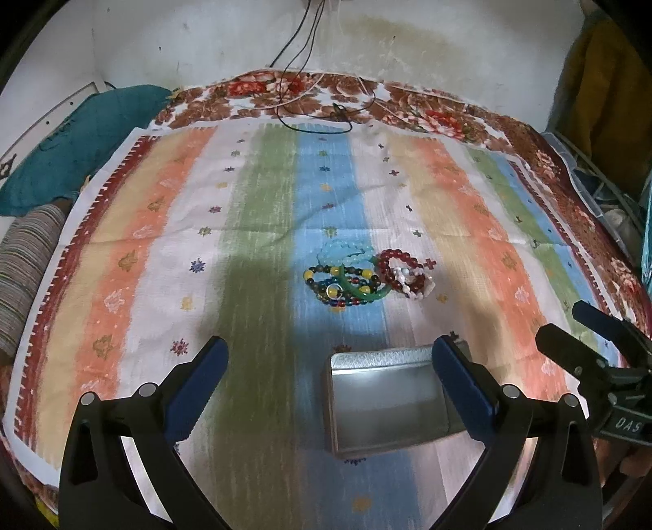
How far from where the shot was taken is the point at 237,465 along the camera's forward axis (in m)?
0.174

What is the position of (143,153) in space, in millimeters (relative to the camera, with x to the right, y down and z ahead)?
(-493, -305, 470)

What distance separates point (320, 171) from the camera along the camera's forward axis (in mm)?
455

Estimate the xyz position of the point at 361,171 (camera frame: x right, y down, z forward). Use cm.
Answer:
(6.2, -19.3, 46.9)

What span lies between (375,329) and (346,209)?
7.92 inches

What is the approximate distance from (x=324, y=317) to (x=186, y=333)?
0.166m

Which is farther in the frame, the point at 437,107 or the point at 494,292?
the point at 437,107

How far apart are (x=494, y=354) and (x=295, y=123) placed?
66.0 centimetres

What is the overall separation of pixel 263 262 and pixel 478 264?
1.098 ft

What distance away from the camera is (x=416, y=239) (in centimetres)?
37.3

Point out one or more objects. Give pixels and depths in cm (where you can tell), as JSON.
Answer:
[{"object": "teal cushion", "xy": [81, 143]}, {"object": "green bangle", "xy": [375, 296]}, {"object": "striped cloth", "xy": [252, 228], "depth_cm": 35.5}, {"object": "floral bedspread", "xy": [252, 88], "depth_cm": 66.2}, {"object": "striped roll", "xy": [28, 269]}]

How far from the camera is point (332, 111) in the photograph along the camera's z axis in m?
0.637

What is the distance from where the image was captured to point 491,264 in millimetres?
366

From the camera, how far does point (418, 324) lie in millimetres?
292

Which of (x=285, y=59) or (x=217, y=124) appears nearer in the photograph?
(x=217, y=124)

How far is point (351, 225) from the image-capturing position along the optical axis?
0.376 m

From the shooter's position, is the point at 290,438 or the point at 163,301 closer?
the point at 290,438

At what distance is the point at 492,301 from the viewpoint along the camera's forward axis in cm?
32.4
